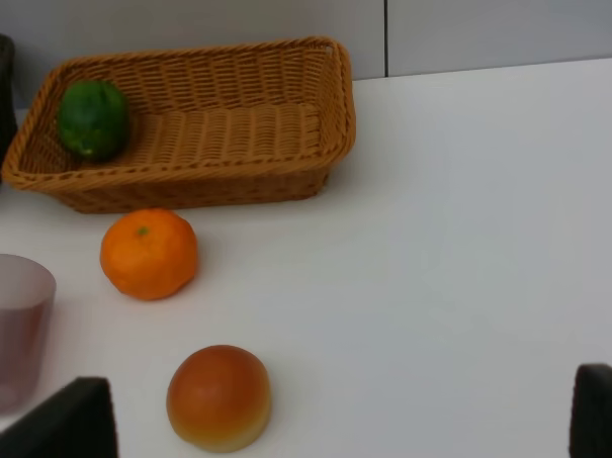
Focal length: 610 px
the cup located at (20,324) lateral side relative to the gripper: left
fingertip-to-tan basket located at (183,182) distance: 16 in
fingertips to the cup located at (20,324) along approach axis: 11 in
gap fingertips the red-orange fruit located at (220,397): 10 in
